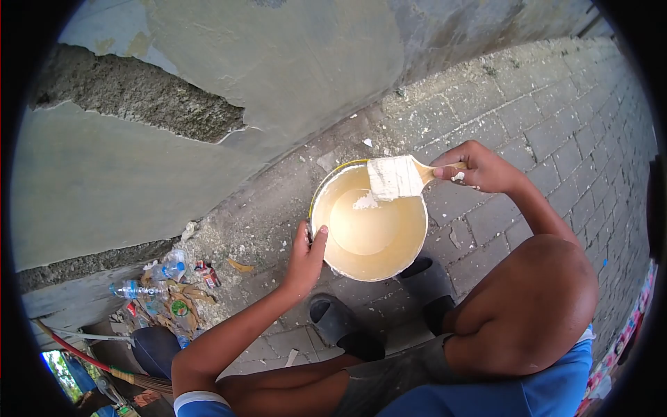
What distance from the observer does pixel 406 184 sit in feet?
1.069

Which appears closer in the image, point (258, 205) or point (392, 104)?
point (392, 104)

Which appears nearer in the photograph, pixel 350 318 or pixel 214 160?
pixel 214 160

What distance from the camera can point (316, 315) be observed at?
0.548 m

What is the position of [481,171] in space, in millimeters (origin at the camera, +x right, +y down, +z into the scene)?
(204, -53, 251)

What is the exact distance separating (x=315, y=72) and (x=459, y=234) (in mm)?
495

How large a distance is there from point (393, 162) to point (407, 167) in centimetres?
2.4

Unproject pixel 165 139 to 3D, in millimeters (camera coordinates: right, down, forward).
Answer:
(-248, -101, 222)

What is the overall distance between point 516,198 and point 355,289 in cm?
45.1

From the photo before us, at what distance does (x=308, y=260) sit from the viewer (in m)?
0.340

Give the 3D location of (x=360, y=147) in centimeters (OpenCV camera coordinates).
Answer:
(5.8, -15.4, 52.3)

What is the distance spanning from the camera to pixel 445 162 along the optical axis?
0.956ft

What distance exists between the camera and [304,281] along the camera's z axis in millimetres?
329

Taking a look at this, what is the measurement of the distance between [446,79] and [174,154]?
64.8 cm

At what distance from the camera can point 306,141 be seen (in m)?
0.532

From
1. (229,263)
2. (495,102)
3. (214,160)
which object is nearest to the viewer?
(214,160)

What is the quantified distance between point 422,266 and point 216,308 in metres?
0.726

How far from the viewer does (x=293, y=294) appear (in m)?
0.320

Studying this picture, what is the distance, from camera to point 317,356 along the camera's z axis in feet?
1.898

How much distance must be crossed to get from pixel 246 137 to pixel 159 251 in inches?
23.05

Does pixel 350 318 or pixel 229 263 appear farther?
pixel 229 263

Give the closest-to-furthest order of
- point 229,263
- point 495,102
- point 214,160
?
point 214,160
point 495,102
point 229,263

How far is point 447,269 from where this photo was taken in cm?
49.7
